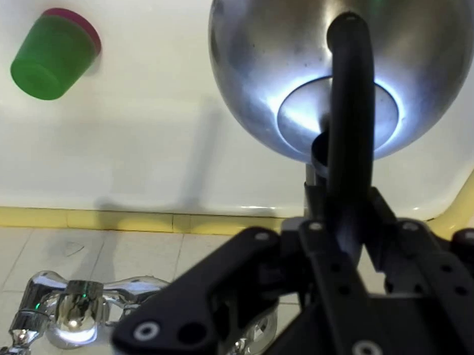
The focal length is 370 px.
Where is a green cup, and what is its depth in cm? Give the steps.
Location: (49, 56)
Opposite edges: (21, 90), (85, 19)
Size in pixels = sqrt((85 - 21)^2 + (90 - 19)^2) = 96 px
True size ≈ 11.6 cm
Depth = focal length * true size / size in pixels = 370 * 11.6 / 96 = 44.7 cm
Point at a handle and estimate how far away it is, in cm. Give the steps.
Location: (351, 112)
Opposite edges: (328, 138), (373, 139)
Size in pixels = sqrt((373 - 328)^2 + (139 - 138)^2) = 45 px
True size ≈ 1.7 cm
Depth = focal length * true size / size in pixels = 370 * 1.7 / 45 = 14.0 cm
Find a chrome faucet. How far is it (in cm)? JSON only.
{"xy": [78, 314], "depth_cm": 35.0}
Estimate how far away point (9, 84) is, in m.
0.55
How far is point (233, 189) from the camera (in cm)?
50.7
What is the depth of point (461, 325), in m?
0.07
